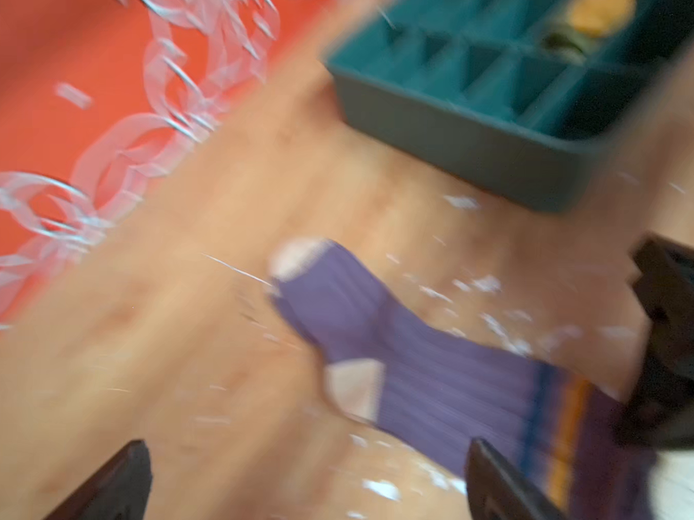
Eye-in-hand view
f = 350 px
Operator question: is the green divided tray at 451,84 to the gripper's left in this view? no
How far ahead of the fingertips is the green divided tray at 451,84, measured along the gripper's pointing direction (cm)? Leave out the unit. 37.9
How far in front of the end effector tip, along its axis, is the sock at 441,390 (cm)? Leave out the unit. 13.3
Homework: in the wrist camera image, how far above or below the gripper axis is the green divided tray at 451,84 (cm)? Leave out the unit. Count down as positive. -7.9
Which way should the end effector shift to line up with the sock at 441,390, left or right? right
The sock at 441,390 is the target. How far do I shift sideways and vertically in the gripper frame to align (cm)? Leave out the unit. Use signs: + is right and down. [10.8, 11.5]
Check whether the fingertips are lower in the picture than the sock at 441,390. yes
